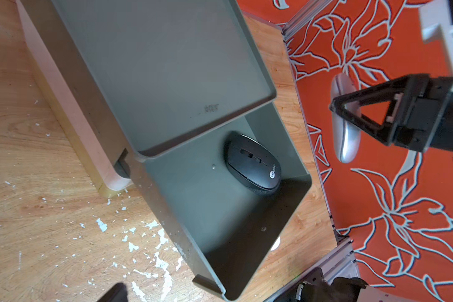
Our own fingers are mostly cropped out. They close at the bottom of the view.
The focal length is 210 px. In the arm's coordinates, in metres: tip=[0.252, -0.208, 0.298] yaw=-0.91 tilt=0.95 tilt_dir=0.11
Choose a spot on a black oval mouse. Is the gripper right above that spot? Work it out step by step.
Black oval mouse: at (253, 165)
Where the gripper would land: (109, 259)
Gap right in the image ≈ 0.131 m
Gap up in the image ≈ 0.115 m
Image right, in the arm's axes = (cos(yaw), sin(yaw)) = (cos(-0.91), sin(-0.91)) = (0.614, -0.790)
Image up, in the arm's axes = (-sin(yaw), cos(yaw)) = (0.790, 0.614)
Move = gap right × image right + gap up × image up = 0.131 × (0.614, -0.790) + 0.115 × (0.790, 0.614) = (0.171, -0.033) m
Goal = tip + move = (0.252, -0.208) + (0.171, -0.033) = (0.423, -0.241) m
Length of the move = √(0.171² + (-0.033)²) = 0.174 m
Lined up (within 0.02 m)? 0.174 ≥ 0.02, so no
